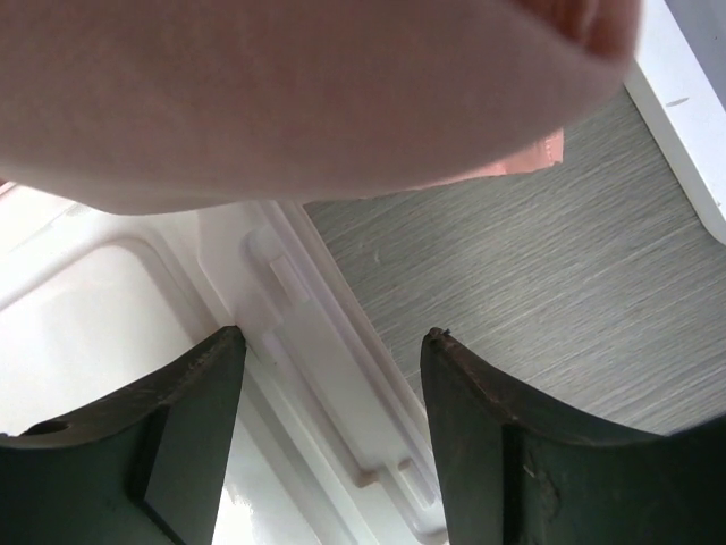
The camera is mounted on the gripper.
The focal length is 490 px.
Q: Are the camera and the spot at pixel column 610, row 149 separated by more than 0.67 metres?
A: no
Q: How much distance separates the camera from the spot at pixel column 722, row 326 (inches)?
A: Roughly 12.2 inches from the viewpoint.
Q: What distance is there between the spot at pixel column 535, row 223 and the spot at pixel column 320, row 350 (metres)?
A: I'd say 0.196 metres.
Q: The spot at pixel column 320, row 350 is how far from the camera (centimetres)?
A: That's 15.4 centimetres.
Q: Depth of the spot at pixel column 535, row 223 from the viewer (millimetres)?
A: It's about 302 millimetres away.
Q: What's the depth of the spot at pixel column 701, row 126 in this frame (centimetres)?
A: It's roughly 28.3 centimetres from the lens.
